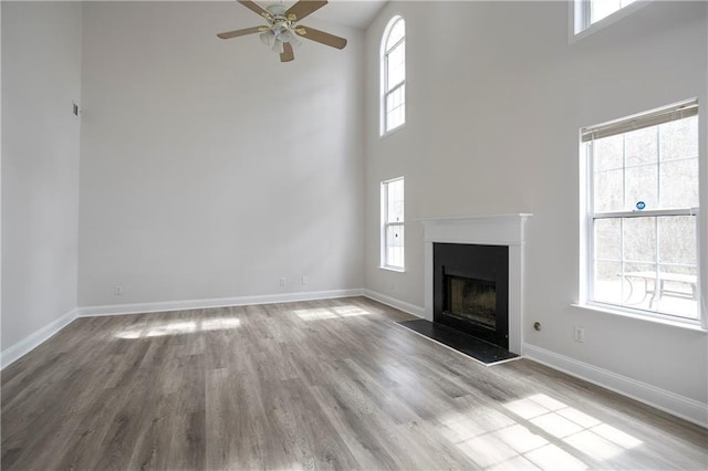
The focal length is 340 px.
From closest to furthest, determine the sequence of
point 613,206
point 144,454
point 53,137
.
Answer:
point 144,454
point 613,206
point 53,137

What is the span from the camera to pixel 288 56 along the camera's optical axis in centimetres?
414

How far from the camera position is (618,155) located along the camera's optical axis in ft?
8.44

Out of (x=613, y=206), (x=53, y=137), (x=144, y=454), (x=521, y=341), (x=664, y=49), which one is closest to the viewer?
(x=144, y=454)

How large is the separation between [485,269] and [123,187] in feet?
16.8

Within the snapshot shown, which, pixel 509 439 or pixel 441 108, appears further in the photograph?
pixel 441 108

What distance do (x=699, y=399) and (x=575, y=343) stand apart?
0.78 m

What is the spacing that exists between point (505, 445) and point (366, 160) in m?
5.20

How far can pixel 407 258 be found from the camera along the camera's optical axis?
512cm

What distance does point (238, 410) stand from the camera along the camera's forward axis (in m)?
2.25

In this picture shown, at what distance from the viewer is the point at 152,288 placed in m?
5.12

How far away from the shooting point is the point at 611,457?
68.9 inches

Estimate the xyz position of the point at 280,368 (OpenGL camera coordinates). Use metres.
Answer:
(-0.64, -1.17, -2.96)

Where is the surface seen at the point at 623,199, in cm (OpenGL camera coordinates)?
(203, 27, -255)

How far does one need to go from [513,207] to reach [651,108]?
1.28 metres

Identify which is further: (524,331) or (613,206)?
(524,331)

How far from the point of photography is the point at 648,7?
7.36 ft

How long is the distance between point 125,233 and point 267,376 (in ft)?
11.9

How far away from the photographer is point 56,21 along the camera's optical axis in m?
3.98

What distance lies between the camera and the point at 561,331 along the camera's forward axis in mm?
2891

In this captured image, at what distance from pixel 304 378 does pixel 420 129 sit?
359cm

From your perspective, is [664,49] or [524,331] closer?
[664,49]

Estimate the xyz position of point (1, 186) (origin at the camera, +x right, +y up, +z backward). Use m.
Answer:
(-3.04, 0.42, -2.91)
